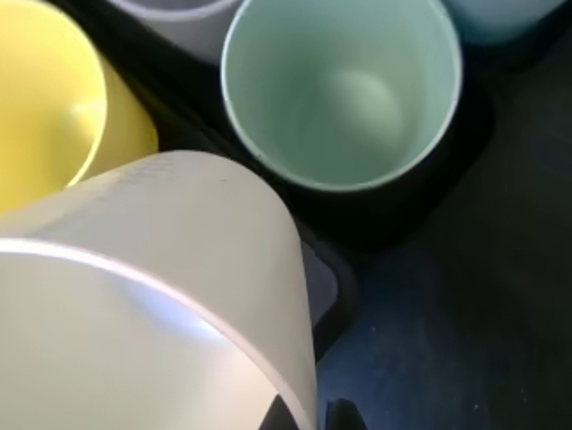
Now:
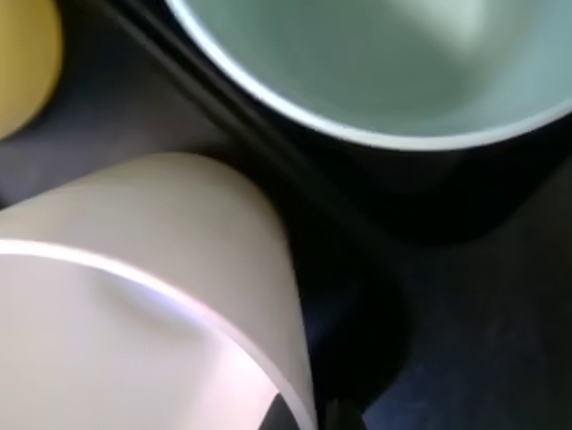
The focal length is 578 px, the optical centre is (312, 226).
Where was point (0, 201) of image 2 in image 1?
hidden
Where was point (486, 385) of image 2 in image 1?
[420, 357]
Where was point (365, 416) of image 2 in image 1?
[342, 379]
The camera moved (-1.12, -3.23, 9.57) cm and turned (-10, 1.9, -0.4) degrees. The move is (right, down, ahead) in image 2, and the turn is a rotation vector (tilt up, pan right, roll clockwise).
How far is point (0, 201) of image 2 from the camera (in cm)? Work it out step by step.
Match in image 1: hidden, so can't triangulate
Depth by eye ≈ 15.8 cm
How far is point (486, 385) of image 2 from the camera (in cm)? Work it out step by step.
Match in image 1: (420, 357)
Lens distortion: small
Corrected for the turn = (420, 357) rotated by (10, -1.9, 0.4) degrees = (397, 254)
Shift in y = 254 − 385 = -131 px
Pixels from centre = 254 − 226 = 28 px
Depth = (focal length × move down − pixels from centre × move ahead) / shift = (578 × (-3.23) − 28 × 9.57) / (-131) = (-1866.94 − 267.96) / (-131) = -2134.9 / (-131) = 16.3 cm
